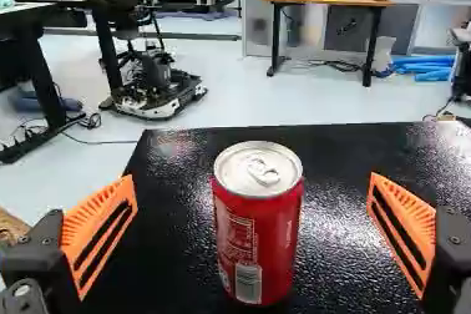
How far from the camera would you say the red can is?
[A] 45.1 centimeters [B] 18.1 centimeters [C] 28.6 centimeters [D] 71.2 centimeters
B
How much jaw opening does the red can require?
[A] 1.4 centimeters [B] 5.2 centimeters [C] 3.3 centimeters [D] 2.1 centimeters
B
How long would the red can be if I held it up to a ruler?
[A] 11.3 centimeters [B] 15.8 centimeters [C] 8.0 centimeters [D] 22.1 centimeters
A
